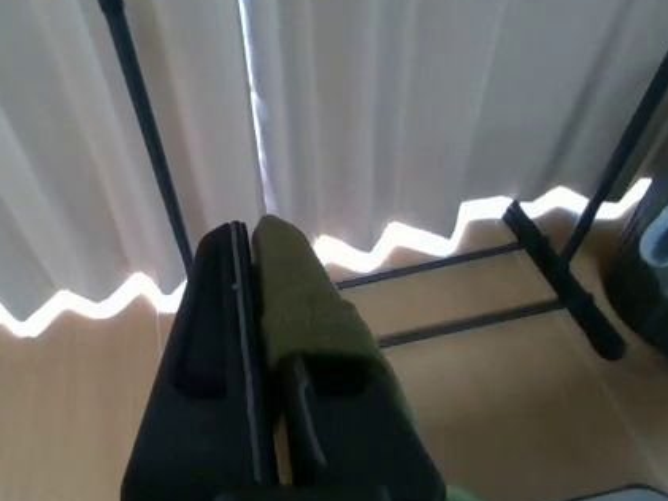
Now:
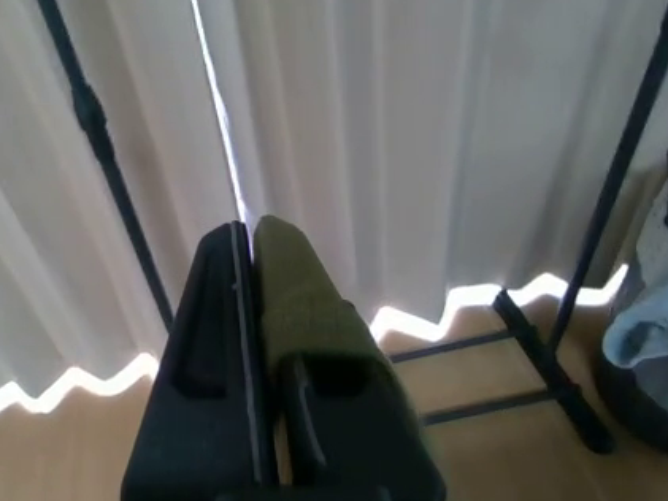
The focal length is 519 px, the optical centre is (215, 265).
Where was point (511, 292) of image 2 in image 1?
[524, 205]
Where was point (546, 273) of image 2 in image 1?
[560, 186]
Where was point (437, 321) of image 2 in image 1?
[448, 235]
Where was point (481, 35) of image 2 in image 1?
out of view
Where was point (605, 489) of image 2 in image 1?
[616, 394]
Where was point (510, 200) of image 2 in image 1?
[537, 98]
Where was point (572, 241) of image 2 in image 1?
[593, 148]
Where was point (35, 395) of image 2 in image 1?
[22, 318]
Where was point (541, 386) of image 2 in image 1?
[552, 295]
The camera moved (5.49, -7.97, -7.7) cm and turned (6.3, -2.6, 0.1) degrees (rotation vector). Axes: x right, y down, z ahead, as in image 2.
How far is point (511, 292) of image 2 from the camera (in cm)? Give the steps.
Same point in image 1: (524, 205)
Lens distortion: small
With the camera's turn undone = (524, 205) rotated by (-6.3, 2.6, -0.1) degrees = (554, 261)
Shift in x = 554 - 511 = 43 px
Pixels from centre = 554 - 215 = 339 px
Depth = (focal length · move right - pixels from centre · move ahead) / shift = (519 · 5.49 - 339 · (-7.7)) / 43 = (2849.31 - (-2610.3)) / 43 = 5459.61 / 43 = 127.0 cm
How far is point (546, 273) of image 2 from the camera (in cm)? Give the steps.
Same point in image 1: (560, 186)
Lens distortion: small
With the camera's turn undone = (560, 186) rotated by (-6.3, 2.6, -0.1) degrees = (591, 241)
Shift in x = 591 - 546 = 45 px
Pixels from centre = 591 - 215 = 376 px
Depth = (focal length · move right - pixels from centre · move ahead) / shift = (519 · 5.49 - 376 · (-7.7)) / 45 = (2849.31 - (-2895.2)) / 45 = 5744.51 / 45 = 127.7 cm
